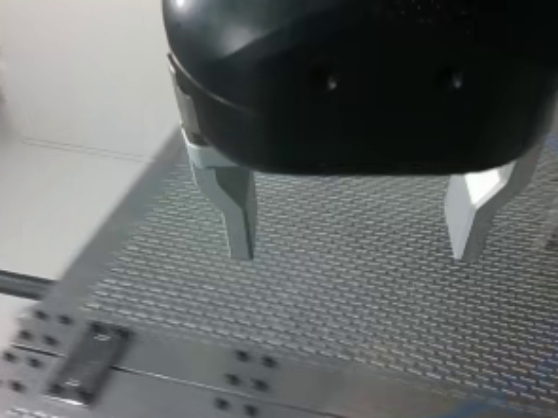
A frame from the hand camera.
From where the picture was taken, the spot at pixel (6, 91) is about 80in away.
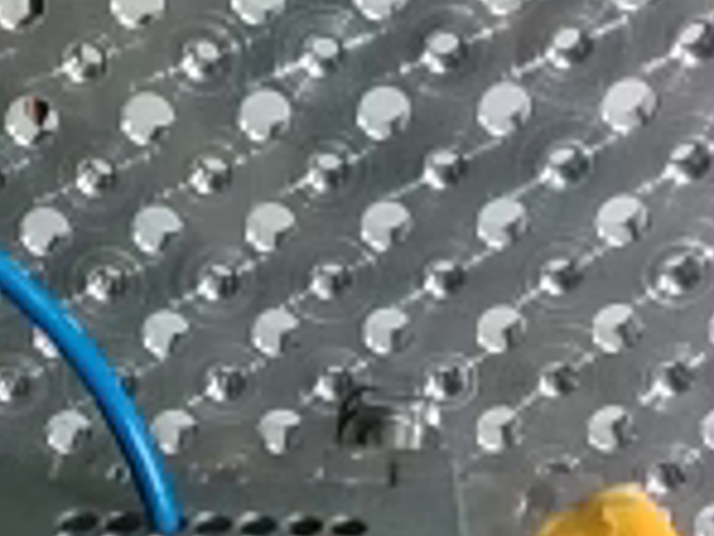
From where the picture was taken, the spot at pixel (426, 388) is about 10in away.
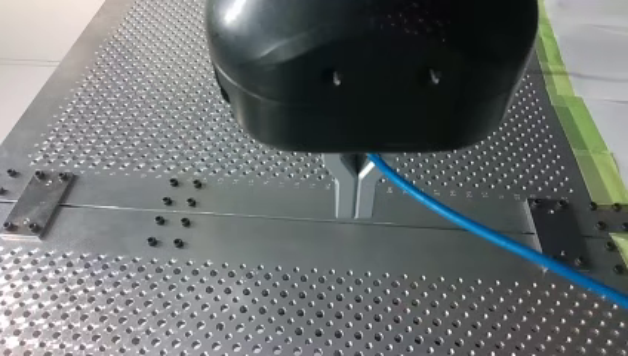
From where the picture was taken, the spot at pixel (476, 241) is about 21in away.
